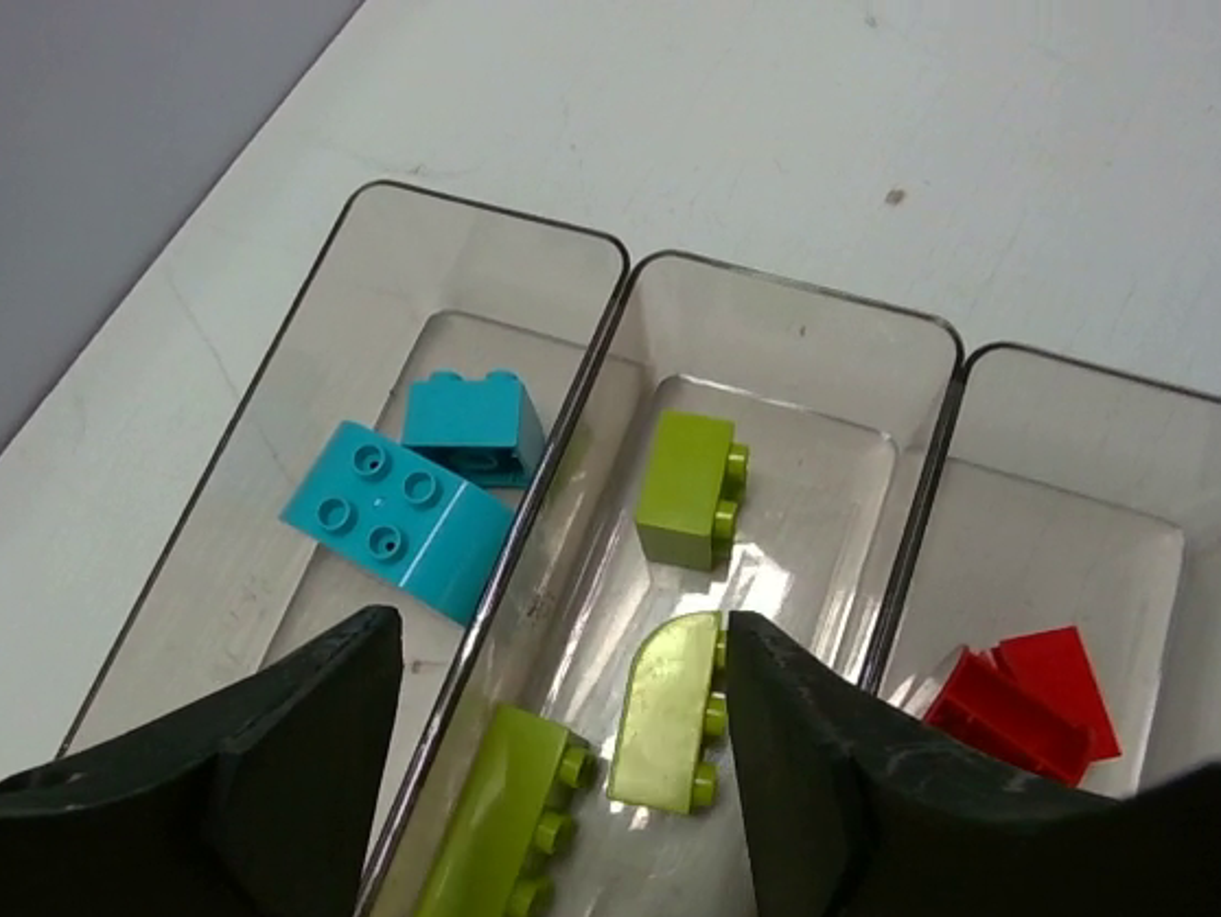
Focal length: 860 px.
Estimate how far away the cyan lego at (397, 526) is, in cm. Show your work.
Physical size ≈ 3.2 cm
Opposite edges: (371, 572), (434, 462)
Size in the image = √((434 − 371)² + (572 − 462)²) = 127 px
Depth = focal length × physical size / size in the image = 860 × 3.2 / 127 = 21.7 cm
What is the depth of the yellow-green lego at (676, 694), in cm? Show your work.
Physical size ≈ 4.4 cm
Opposite edges: (658, 805), (690, 615)
Size in the image = √((690 − 658)² + (805 − 615)²) = 193 px
Depth = focal length × physical size / size in the image = 860 × 4.4 / 193 = 19.6 cm
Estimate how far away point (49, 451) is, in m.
0.285
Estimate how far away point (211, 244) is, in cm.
30.3
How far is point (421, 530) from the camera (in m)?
0.213
